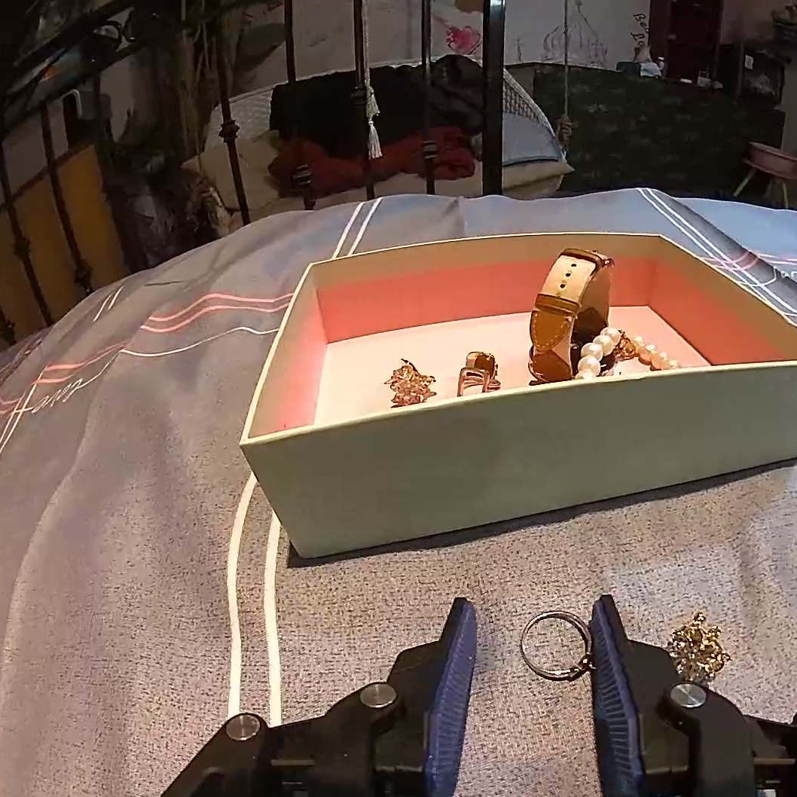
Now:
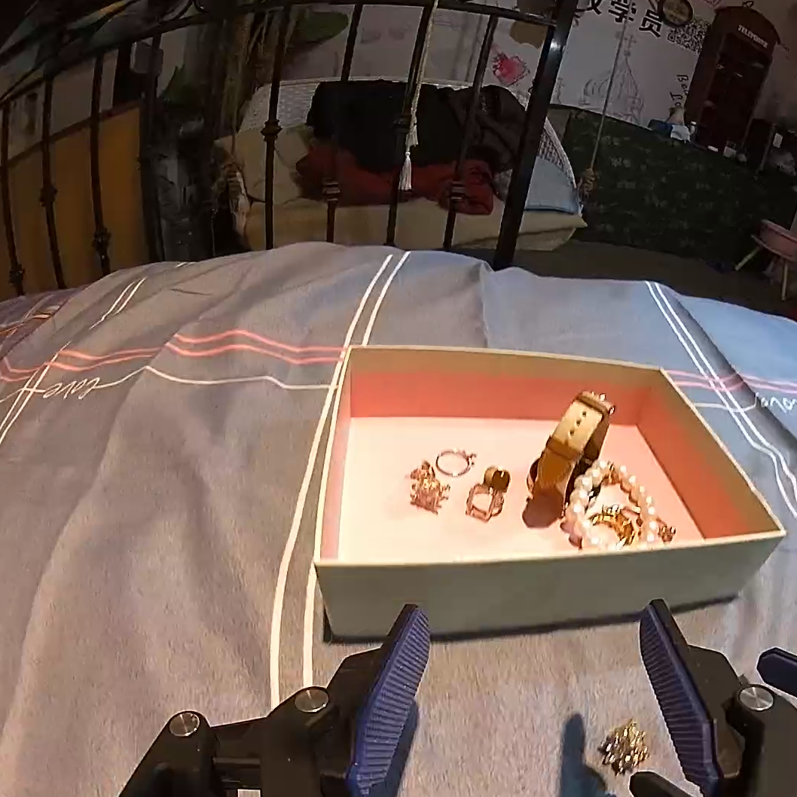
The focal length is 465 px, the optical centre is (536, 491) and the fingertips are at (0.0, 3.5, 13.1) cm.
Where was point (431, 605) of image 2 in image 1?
[401, 486]
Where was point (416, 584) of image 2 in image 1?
[372, 455]
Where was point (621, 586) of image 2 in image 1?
[653, 441]
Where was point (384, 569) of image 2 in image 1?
[325, 434]
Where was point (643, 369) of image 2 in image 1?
[643, 236]
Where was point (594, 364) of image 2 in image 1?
[585, 236]
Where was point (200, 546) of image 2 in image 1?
[162, 490]
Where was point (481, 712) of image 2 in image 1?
[490, 628]
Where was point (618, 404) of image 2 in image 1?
[618, 268]
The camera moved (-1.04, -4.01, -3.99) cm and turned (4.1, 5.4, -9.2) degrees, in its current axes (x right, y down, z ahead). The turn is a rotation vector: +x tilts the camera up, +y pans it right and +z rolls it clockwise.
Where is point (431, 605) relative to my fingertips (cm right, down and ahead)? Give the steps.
In image 1: (401, 486)
Lens distortion: small
Corrected for the turn = (401, 486) rotated by (-4.1, -5.4, 9.2) degrees = (352, 494)
Shift in y = 494 - 605 = -111 px
Pixels from centre = 494 - 491 = 3 px
Depth = (focal length · move down - pixels from centre · move ahead) / shift = (465 · (-4.01) - 3 · (-3.99)) / (-111) = (-1864.65 - (-11.97)) / (-111) = -1852.68 / (-111) = 16.7 cm
Right of the camera ≈ -3.9 cm
Down from the camera ≈ 4.3 cm
Offset = (right, down, depth) - fingertips = (-3.9, 4.3, 16.7) - (0.0, 3.5, 13.1) = (-3.9, 0.8, 3.6) cm
Between the fingers? no
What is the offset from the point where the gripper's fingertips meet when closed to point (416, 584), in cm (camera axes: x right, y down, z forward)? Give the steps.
In image 1: (372, 455)
Lens distortion: small
Corrected for the turn = (372, 455) rotated by (-4.1, -5.4, 9.2) degrees = (328, 457)
Shift in y = 457 - 584 = -127 px
Pixels from centre = 457 - 491 = -34 px
Depth = (focal length · move down - pixels from centre · move ahead) / shift = (465 · (-4.01) - (-34) · (-3.99)) / (-127) = (-1864.65 - 135.66) / (-127) = -2000.31 / (-127) = 15.8 cm
Right of the camera ≈ -4.2 cm
Down from the camera ≈ 3.3 cm
Offset = (right, down, depth) - fingertips = (-4.2, 3.3, 15.8) - (0.0, 3.5, 13.1) = (-4.2, -0.2, 2.7) cm
Between the fingers? no
